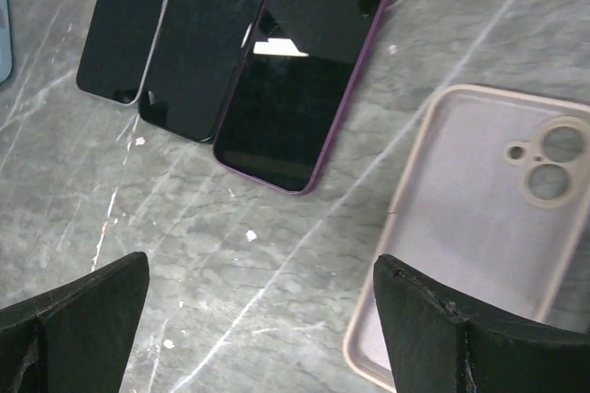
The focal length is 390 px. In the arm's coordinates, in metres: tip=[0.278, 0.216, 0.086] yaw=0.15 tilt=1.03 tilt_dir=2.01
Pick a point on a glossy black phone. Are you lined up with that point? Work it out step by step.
Glossy black phone: pixel (312, 36)
Where the gripper would land if it went straight down: (324, 257)
Offset right in the image ≈ -0.001 m
Offset up in the image ≈ 0.123 m
Image right, in the arm's axes = (cos(yaw), sin(yaw)) = (cos(0.15), sin(0.15)) = (0.989, 0.149)
Image up, in the arm's axes = (-sin(yaw), cos(yaw)) = (-0.149, 0.989)
Move = offset right · image right + offset up · image up = -0.001 · (0.989, 0.149) + 0.123 · (-0.149, 0.989) = (-0.019, 0.121) m
Goal = tip + move = (0.278, 0.216) + (-0.019, 0.121) = (0.259, 0.337) m
Length of the move = √((-0.019)² + 0.121²) = 0.122 m
Lined up (within 0.02 m)? 0.122 ≥ 0.02, so no
